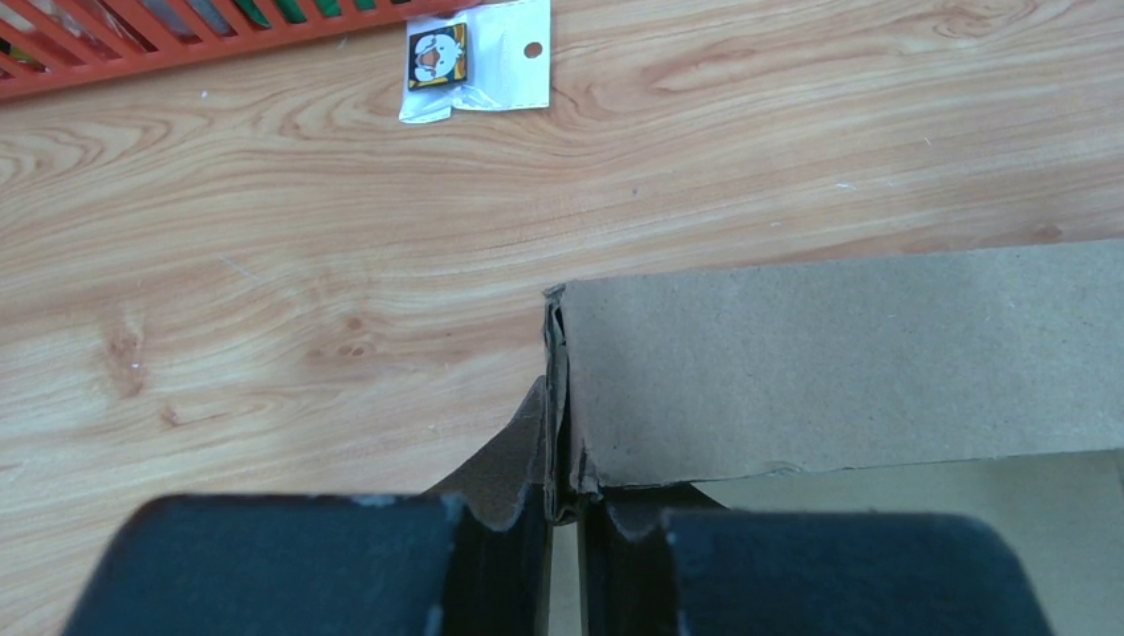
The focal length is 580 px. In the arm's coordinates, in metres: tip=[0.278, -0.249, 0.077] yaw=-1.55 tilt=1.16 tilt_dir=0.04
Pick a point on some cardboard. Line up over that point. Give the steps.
Cardboard: pixel (1005, 361)
Spot straight below the gripper: (566, 390)
Offset right in the image: about 0.072 m
Offset up in the image: about -0.003 m
Image right, in the arm's axes = (cos(yaw), sin(yaw)) = (cos(-1.55), sin(-1.55)) = (0.021, -1.000)
Image up, in the arm's axes = (-sin(yaw), cos(yaw)) = (1.000, 0.021)
Move = offset right * image right + offset up * image up = 0.072 * (0.021, -1.000) + (-0.003) * (1.000, 0.021) = (-0.001, -0.072) m
Target = tip + move = (0.278, -0.249) + (-0.001, -0.072) = (0.277, -0.321) m
Length of the move = sqrt((-0.001)^2 + (-0.072)^2) = 0.072 m
Lined up before moving (within 0.02 m)? 0.072 >= 0.02, so no
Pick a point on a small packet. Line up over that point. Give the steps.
Small packet: pixel (477, 56)
Spot straight below the gripper: (566, 390)
Offset right in the image: about -0.042 m
Offset up in the image: about 0.150 m
Image right, in the arm's axes = (cos(yaw), sin(yaw)) = (cos(-1.55), sin(-1.55)) = (0.021, -1.000)
Image up, in the arm's axes = (-sin(yaw), cos(yaw)) = (1.000, 0.021)
Move = offset right * image right + offset up * image up = -0.042 * (0.021, -1.000) + 0.150 * (1.000, 0.021) = (0.149, 0.045) m
Target = tip + move = (0.278, -0.249) + (0.149, 0.045) = (0.427, -0.204) m
Length of the move = sqrt(0.149^2 + 0.045^2) = 0.156 m
Lined up before moving (within 0.02 m)? 0.156 >= 0.02, so no
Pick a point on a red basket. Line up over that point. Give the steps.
Red basket: pixel (76, 43)
Spot straight below the gripper: (566, 390)
Offset right in the image: about -0.188 m
Offset up in the image: about 0.135 m
Image right, in the arm's axes = (cos(yaw), sin(yaw)) = (cos(-1.55), sin(-1.55)) = (0.021, -1.000)
Image up, in the arm's axes = (-sin(yaw), cos(yaw)) = (1.000, 0.021)
Move = offset right * image right + offset up * image up = -0.188 * (0.021, -1.000) + 0.135 * (1.000, 0.021) = (0.131, 0.191) m
Target = tip + move = (0.278, -0.249) + (0.131, 0.191) = (0.409, -0.058) m
Length of the move = sqrt(0.131^2 + 0.191^2) = 0.232 m
Lined up before moving (within 0.02 m)? 0.232 >= 0.02, so no
